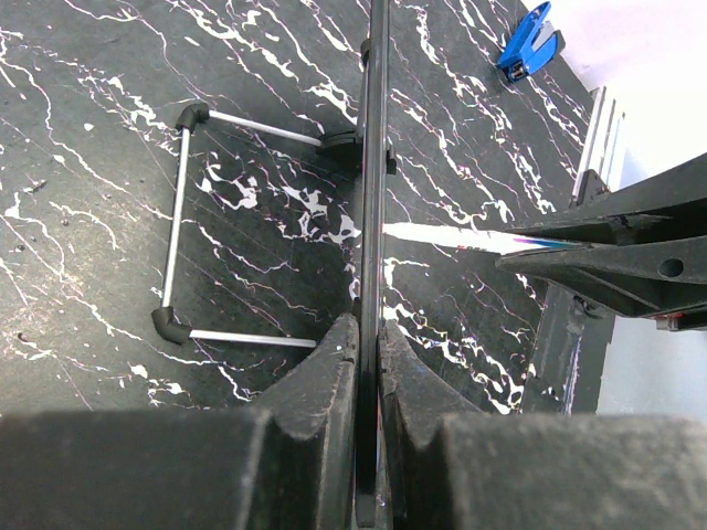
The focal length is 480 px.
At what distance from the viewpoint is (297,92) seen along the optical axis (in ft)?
1.258

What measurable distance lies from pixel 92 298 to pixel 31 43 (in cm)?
15.2

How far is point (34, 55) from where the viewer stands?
28.0 cm

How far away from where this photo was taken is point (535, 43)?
592 millimetres

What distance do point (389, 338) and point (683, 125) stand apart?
0.824 metres

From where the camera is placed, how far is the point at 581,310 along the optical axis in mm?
548

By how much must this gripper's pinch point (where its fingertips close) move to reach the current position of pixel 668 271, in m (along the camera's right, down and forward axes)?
(0.127, -0.017, 0.042)

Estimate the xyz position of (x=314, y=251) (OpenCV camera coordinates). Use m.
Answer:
(-0.028, -0.010, 0.356)

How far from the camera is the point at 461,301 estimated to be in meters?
0.435

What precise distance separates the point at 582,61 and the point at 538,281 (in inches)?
15.90

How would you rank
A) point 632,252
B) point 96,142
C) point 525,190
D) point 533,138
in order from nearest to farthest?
point 632,252, point 96,142, point 525,190, point 533,138

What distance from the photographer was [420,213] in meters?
0.431

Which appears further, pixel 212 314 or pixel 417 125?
pixel 417 125

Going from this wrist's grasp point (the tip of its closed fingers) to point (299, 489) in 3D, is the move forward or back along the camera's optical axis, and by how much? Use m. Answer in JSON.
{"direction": "back", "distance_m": 0.100}

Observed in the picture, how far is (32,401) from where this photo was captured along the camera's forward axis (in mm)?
240

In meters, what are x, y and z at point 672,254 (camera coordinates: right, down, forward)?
(0.131, -0.004, 0.189)

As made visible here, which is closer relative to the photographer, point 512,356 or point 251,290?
point 251,290

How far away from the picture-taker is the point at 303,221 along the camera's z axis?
0.356 metres

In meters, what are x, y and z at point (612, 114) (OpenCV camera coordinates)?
(0.407, -0.236, 0.728)

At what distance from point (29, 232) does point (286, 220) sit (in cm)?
15.4

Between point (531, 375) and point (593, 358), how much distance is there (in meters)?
0.123

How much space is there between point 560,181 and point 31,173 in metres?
0.549

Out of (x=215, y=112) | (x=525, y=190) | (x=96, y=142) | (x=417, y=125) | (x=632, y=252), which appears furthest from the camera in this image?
(x=525, y=190)

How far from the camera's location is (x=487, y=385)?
1.404 feet

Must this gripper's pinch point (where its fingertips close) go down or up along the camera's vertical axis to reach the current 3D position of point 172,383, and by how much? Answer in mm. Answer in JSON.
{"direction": "down", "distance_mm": 49}

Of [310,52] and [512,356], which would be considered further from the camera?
[512,356]

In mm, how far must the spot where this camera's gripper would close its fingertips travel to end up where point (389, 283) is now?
242
